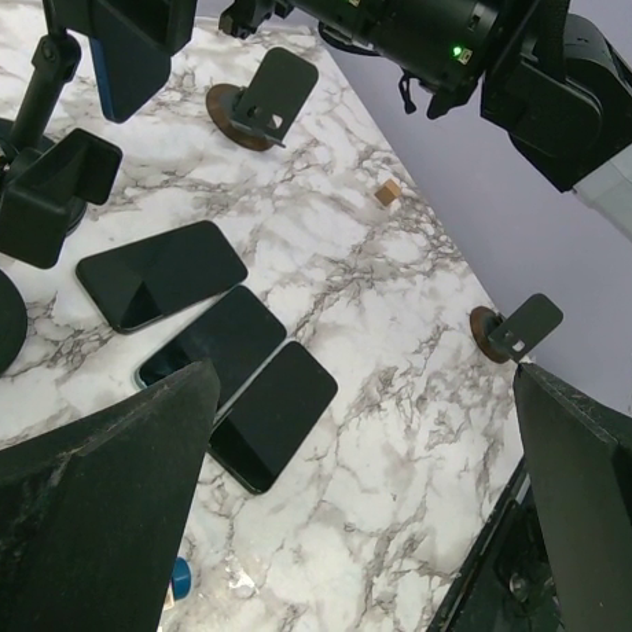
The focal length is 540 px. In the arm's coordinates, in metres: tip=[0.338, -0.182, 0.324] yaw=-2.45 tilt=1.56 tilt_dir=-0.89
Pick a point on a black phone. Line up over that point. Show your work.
Black phone: pixel (238, 335)
Going straight down, the gripper lands at: (52, 574)
Gap right in the picture: about 0.080 m
Gap up in the picture: about 0.213 m
Picture right, in the arm's axes = (cos(yaw), sin(yaw)) = (cos(-2.45), sin(-2.45)) = (-0.770, -0.638)
Picture up, in the arm's axes = (-sin(yaw), cos(yaw)) = (0.638, -0.770)
Move = gap right * picture right + gap up * picture up = 0.080 * (-0.770, -0.638) + 0.213 * (0.638, -0.770) = (0.074, -0.215) m
Goal = tip + move = (0.338, -0.182) + (0.074, -0.215) = (0.412, -0.397) m
Length of the move = sqrt(0.074^2 + (-0.215)^2) = 0.227 m
Lined up already (within 0.02 m)? 0.227 >= 0.02, so no
